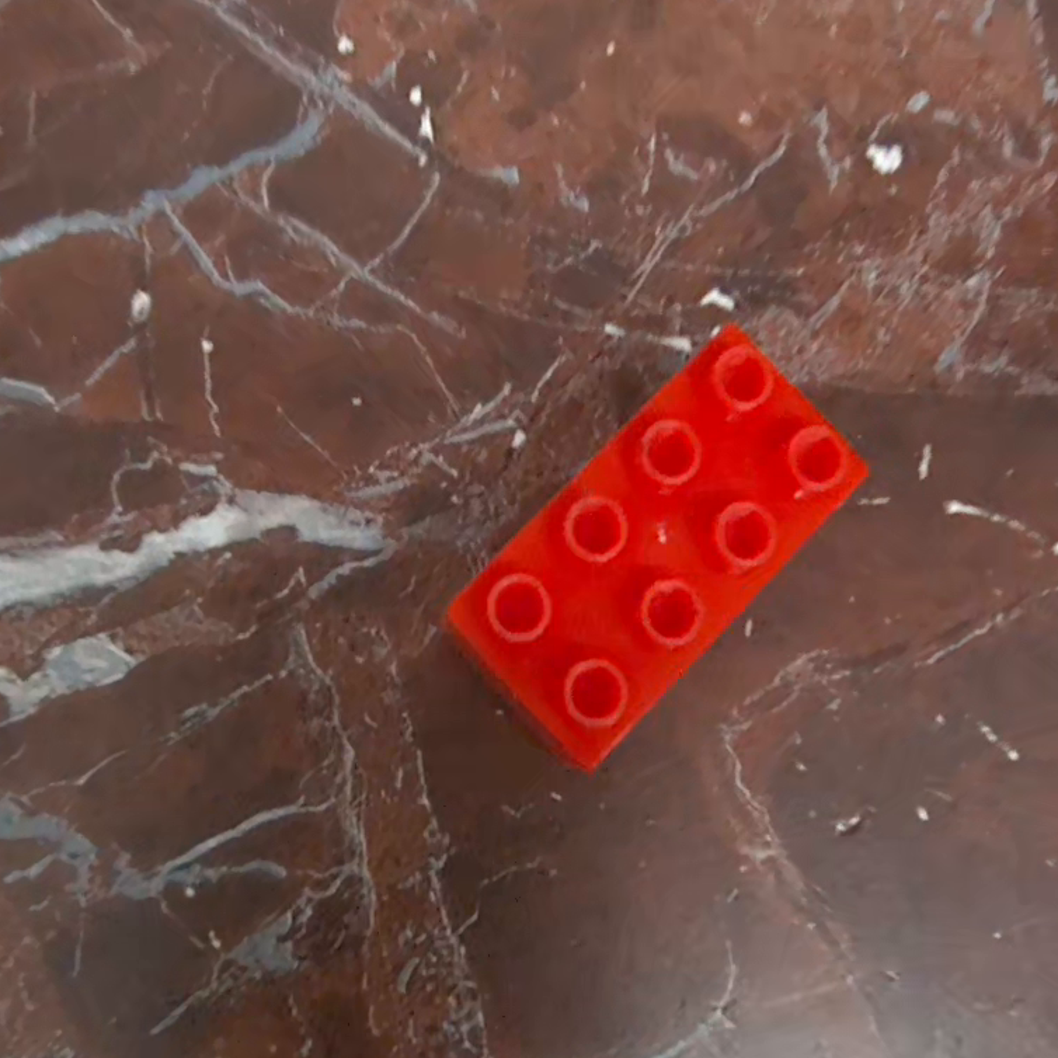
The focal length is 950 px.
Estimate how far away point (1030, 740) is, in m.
0.165
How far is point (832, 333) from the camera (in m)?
0.171
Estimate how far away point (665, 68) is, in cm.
17.5
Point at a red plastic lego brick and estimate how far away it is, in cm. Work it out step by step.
Pixel: (602, 604)
Endpoints: (511, 696), (805, 398)
Size in the image = √((805 − 511)² + (696 − 398)²) = 419 px
True size ≈ 6.4 cm
Depth = focal length × true size / size in the image = 950 × 6.4 / 419 = 14.5 cm
